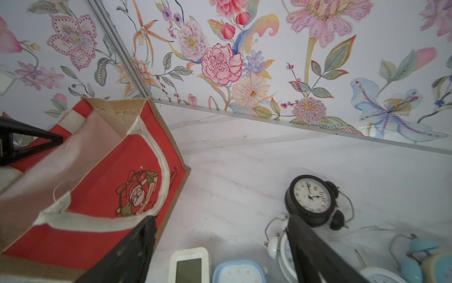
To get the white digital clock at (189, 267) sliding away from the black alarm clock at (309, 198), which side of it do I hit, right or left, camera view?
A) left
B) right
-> B
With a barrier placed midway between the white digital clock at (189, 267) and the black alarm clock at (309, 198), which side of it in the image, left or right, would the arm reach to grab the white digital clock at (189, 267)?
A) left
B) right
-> A
